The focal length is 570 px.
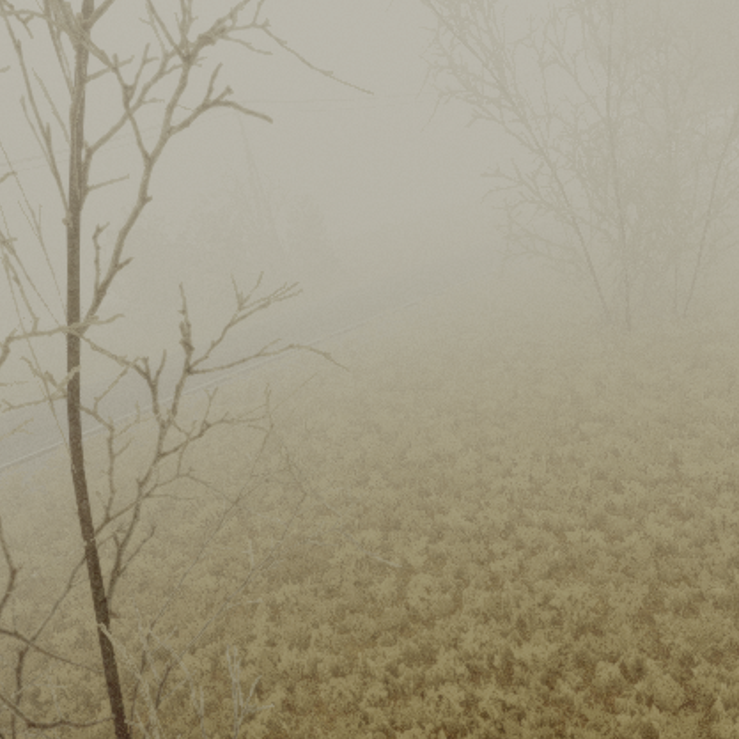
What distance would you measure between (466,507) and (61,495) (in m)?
12.0

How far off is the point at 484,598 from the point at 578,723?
2.65 metres

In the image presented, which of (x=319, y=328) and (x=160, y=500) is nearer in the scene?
(x=160, y=500)

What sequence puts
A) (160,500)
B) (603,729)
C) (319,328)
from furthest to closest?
1. (319,328)
2. (160,500)
3. (603,729)

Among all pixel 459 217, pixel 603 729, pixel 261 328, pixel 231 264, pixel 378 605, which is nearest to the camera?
pixel 603 729

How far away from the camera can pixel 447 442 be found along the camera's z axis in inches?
550

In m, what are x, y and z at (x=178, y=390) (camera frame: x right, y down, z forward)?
(-1.82, 0.21, 5.53)

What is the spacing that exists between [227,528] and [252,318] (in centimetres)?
2331

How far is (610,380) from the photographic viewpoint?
1514cm

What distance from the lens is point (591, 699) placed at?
7.33m

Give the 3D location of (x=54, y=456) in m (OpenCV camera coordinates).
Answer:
(-10.96, 3.07, 20.24)

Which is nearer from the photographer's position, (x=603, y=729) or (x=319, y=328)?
(x=603, y=729)

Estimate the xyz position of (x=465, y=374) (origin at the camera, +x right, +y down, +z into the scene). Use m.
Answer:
(3.08, 0.19, 17.94)

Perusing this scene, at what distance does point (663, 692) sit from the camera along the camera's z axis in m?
6.83

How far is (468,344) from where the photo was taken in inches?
816

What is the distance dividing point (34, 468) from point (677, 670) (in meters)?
19.7

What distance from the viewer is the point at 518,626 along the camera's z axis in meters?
8.72

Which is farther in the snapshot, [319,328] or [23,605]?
[319,328]

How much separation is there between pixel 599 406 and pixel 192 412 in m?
14.0

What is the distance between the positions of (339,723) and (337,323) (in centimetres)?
2163

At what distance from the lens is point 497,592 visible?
9.15 meters

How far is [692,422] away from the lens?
1263cm
